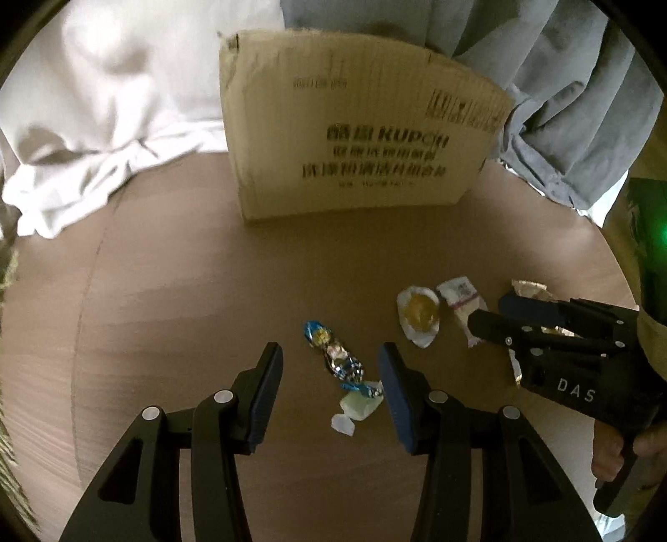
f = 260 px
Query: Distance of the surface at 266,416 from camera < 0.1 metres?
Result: Yes.
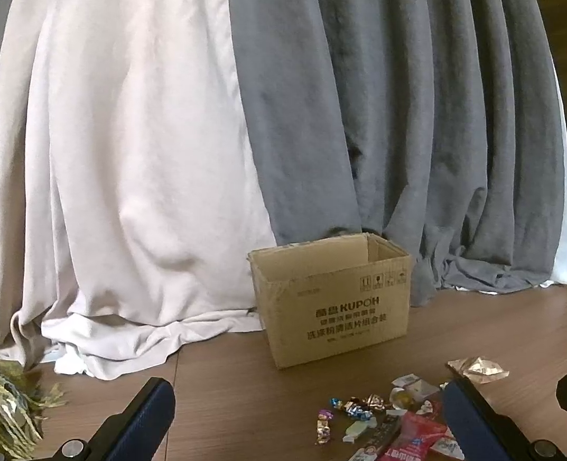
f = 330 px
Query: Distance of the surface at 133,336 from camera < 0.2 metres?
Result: No.
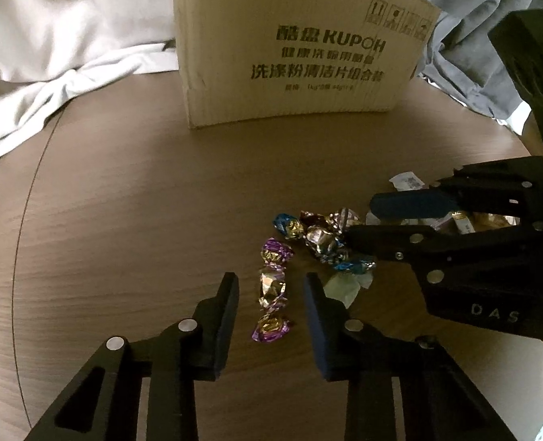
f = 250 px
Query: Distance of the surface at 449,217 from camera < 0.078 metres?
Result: No.
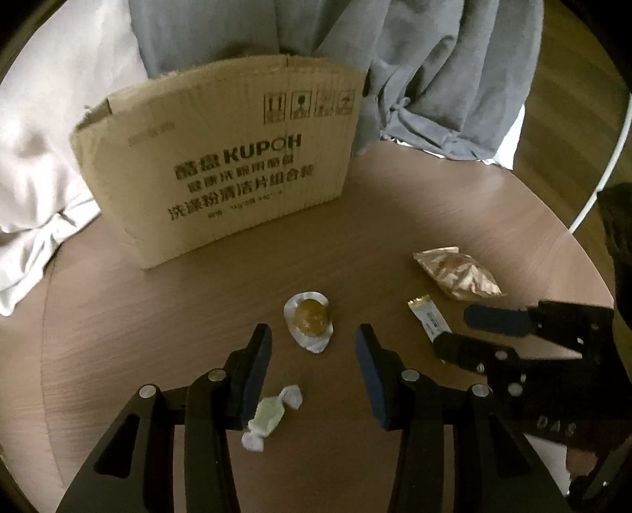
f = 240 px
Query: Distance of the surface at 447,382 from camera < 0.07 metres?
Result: No.
